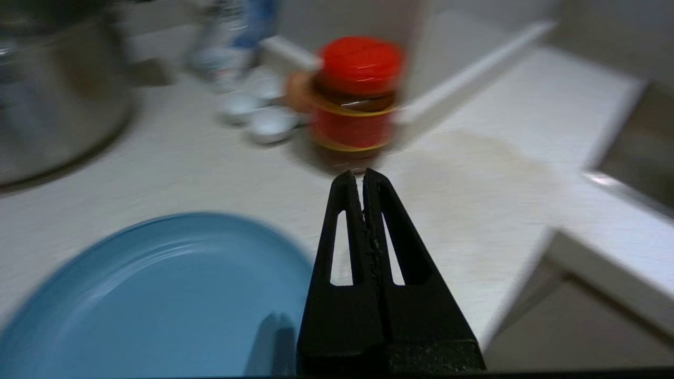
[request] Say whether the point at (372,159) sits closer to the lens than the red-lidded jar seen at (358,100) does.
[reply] No.
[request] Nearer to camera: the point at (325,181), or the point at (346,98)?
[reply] The point at (346,98).
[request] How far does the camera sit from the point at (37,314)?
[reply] 223 mm.
